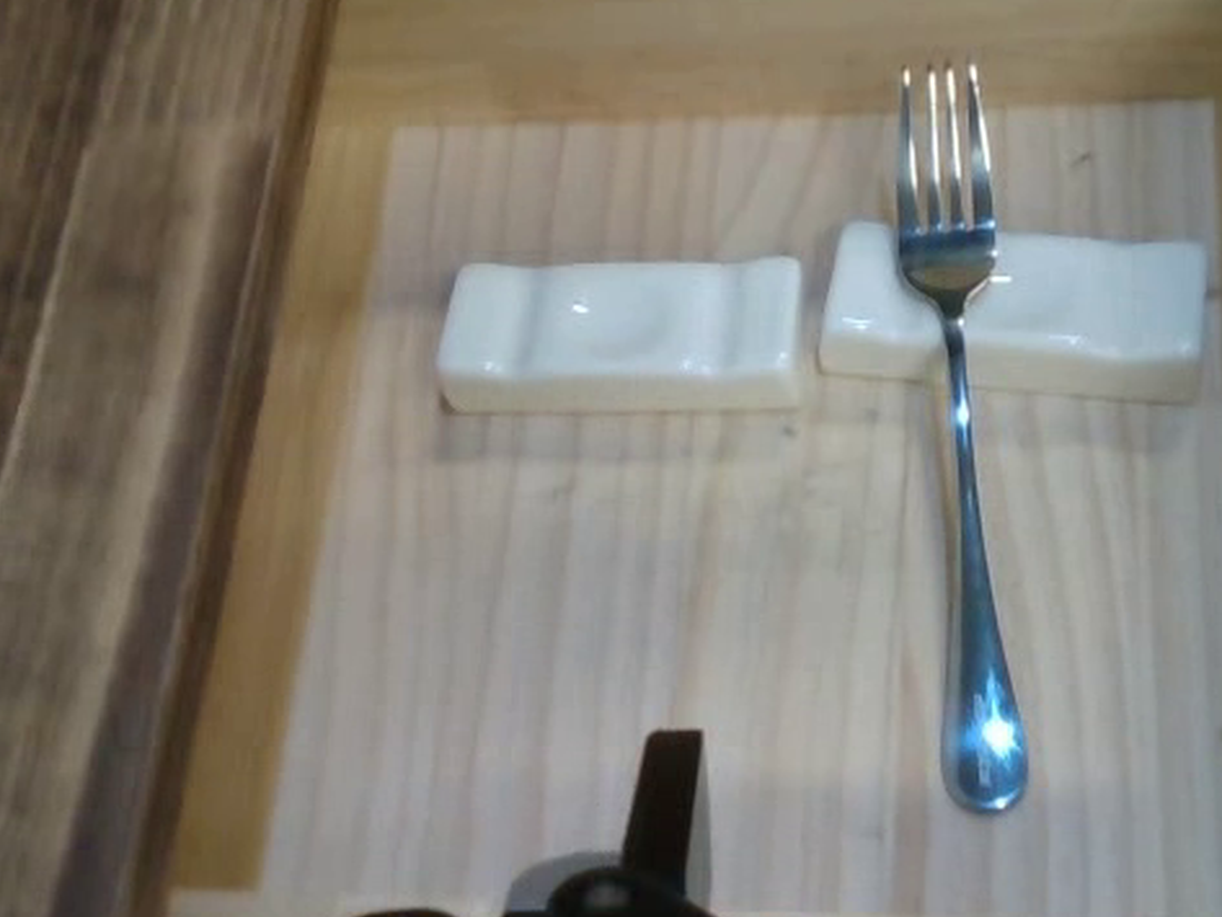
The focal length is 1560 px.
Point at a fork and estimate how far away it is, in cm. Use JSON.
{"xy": [946, 254], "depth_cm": 43.3}
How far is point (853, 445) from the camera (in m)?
0.443
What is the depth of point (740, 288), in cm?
44.8
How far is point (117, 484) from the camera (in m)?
0.343
